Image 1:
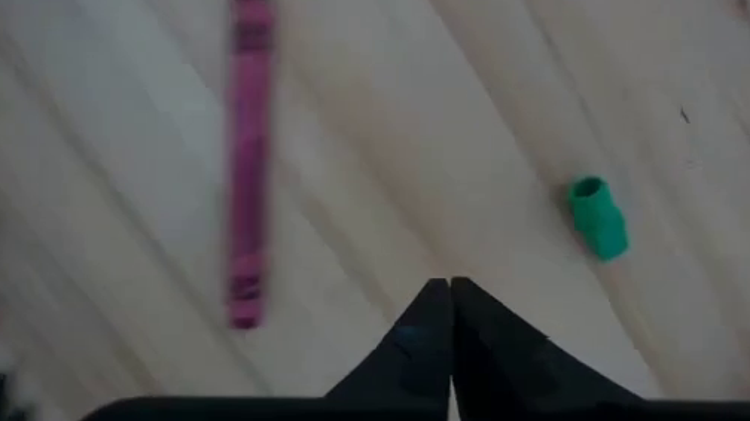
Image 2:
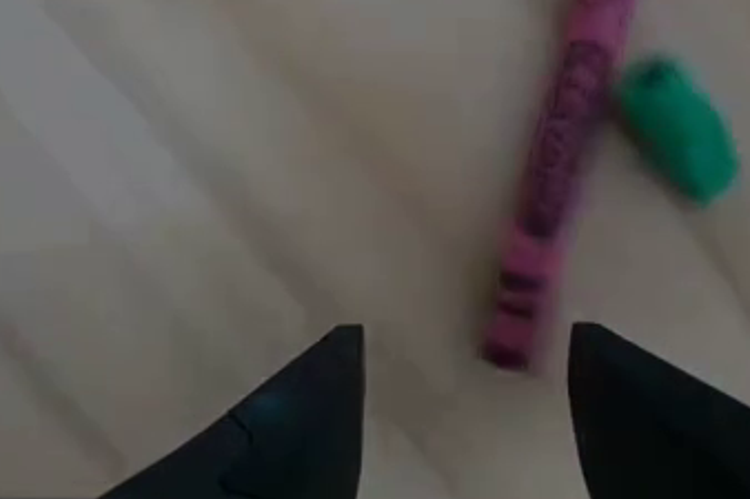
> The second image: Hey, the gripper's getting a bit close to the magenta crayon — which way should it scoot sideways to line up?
Right
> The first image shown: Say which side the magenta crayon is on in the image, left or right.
Left
